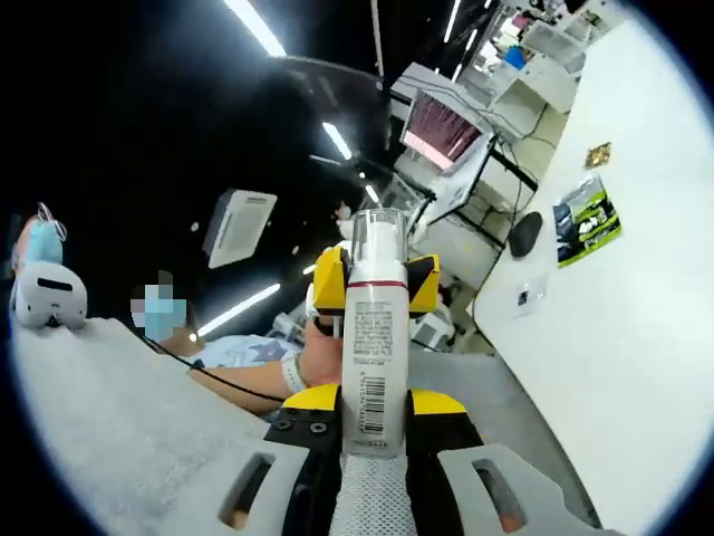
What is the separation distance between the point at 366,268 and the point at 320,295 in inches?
1.11

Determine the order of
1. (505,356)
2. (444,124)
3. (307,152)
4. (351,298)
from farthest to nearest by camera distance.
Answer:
1. (307,152)
2. (444,124)
3. (505,356)
4. (351,298)

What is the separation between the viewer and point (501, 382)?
24.9 cm

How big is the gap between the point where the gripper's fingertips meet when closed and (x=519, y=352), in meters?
0.218

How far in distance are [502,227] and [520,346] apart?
2.128 metres

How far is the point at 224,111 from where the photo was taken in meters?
1.353

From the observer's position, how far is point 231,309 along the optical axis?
3.385 meters

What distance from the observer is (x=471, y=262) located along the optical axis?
1683 mm

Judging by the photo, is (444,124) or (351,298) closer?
(351,298)

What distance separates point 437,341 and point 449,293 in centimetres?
120.5

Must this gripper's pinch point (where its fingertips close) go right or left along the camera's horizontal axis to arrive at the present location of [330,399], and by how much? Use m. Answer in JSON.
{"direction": "left", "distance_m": 0.028}

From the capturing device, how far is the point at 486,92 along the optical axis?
2.350 meters

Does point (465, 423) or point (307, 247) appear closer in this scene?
point (465, 423)

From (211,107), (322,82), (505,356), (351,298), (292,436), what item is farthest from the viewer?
(211,107)

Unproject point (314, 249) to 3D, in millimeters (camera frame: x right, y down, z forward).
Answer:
(-1181, -632, 4711)

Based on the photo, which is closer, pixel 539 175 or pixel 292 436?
pixel 292 436

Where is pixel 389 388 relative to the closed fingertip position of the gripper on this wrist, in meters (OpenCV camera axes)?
(-0.004, -0.011, -0.038)

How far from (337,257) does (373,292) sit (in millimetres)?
22

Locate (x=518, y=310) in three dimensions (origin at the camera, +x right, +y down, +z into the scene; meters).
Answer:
(0.215, 0.045, 0.298)

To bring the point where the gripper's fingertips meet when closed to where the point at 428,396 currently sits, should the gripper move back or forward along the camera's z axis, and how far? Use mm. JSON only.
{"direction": "back", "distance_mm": 35}

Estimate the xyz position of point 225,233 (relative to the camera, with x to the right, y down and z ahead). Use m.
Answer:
(-1.562, -0.499, 2.148)

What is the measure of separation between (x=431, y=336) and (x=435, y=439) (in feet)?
4.182

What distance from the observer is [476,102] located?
2.537 meters

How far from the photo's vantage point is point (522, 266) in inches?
13.50

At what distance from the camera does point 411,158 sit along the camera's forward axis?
15.482ft

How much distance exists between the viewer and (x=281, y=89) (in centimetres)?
168.8

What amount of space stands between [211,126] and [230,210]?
0.900m
